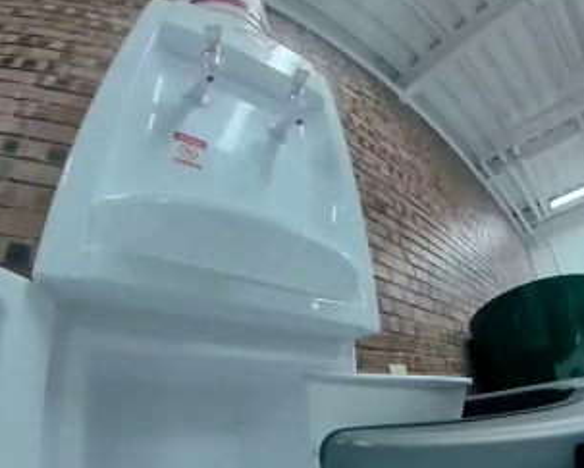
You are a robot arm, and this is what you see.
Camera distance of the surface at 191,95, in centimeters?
34.6 cm
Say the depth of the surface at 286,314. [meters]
0.232 m
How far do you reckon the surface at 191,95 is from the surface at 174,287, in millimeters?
268 mm
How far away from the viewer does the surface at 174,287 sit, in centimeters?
18.1 cm
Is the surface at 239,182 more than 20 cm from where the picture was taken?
Yes
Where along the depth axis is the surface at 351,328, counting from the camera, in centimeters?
27.6 cm
